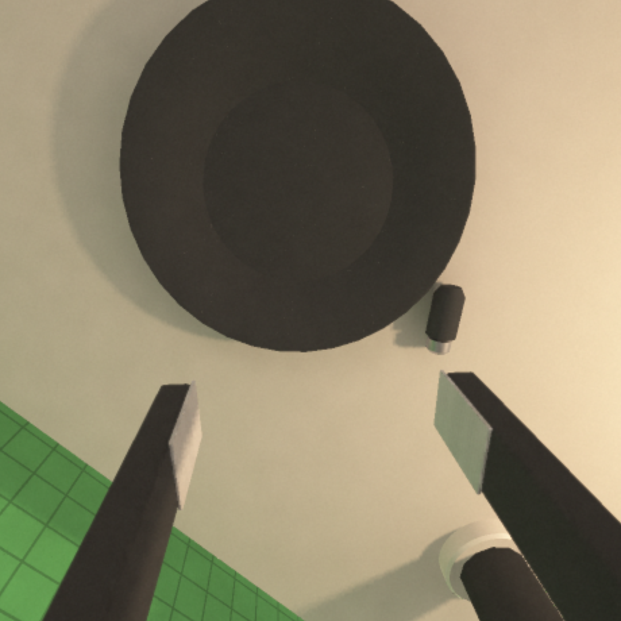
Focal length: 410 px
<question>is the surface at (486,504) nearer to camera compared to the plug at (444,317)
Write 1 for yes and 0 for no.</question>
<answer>0</answer>
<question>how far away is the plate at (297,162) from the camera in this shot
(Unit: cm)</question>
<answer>The depth is 29.0 centimeters.</answer>
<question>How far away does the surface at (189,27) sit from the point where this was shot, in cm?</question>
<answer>I'd say 24.5 centimeters.</answer>
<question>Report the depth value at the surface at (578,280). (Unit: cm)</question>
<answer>Around 33.6 centimeters.</answer>
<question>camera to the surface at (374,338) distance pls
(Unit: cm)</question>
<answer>That's 33.8 centimeters.</answer>
